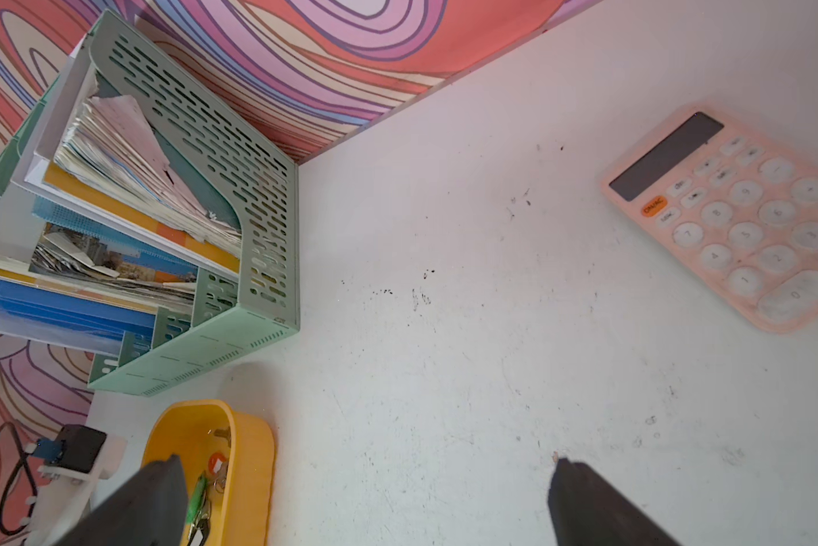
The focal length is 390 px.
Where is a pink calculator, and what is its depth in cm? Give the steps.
Location: (769, 226)
Opposite edges: (716, 292), (796, 153)
Apparent span = √((796 − 716)² + (292 − 153)²) = 160 px
Real span ≈ 9.8 cm
Depth = focal length × real span / apparent span = 390 × 9.8 / 160 = 23.9 cm
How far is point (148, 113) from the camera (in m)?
0.40
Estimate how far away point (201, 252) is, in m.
0.42
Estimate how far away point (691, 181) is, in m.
0.27
